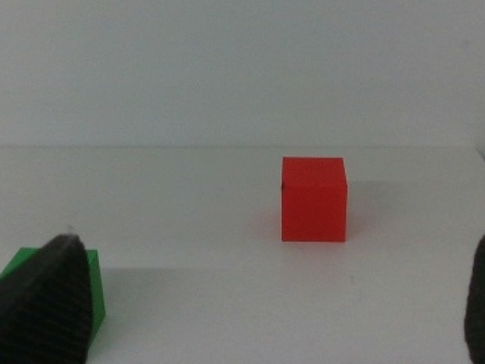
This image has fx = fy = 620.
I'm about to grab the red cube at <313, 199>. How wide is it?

approx. 0.050 meters

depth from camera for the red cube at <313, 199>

approx. 0.467 meters

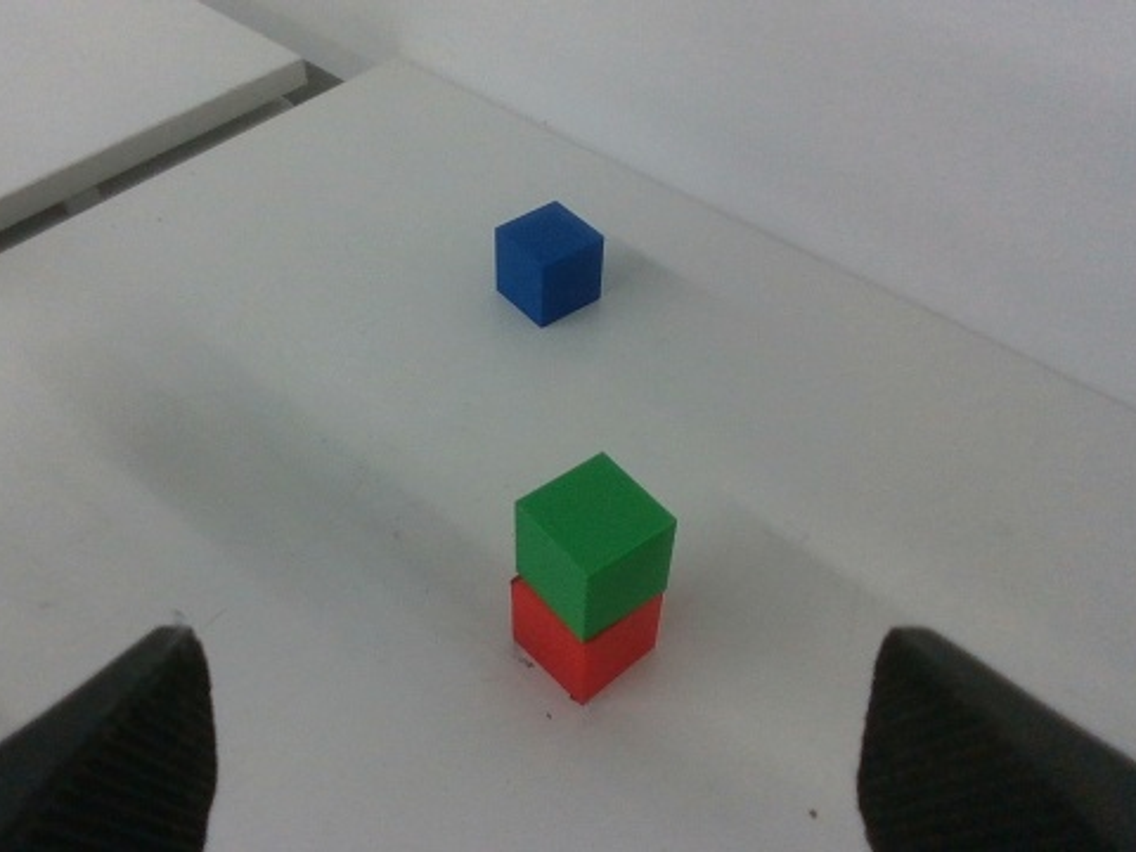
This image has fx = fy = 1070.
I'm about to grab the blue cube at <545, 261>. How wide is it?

approx. 0.077 meters

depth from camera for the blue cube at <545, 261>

approx. 0.656 meters

